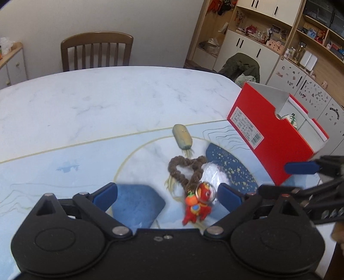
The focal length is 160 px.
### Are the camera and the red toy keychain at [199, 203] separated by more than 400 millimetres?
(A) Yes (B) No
B

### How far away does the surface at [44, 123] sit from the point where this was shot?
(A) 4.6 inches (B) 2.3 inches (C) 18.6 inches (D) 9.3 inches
D

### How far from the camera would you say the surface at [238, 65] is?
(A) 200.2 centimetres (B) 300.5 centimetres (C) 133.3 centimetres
C

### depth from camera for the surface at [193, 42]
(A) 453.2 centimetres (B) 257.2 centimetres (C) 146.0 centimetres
B

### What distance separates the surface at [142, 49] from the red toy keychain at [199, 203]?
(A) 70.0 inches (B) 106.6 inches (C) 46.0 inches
C

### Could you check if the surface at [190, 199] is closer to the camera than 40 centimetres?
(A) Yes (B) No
A

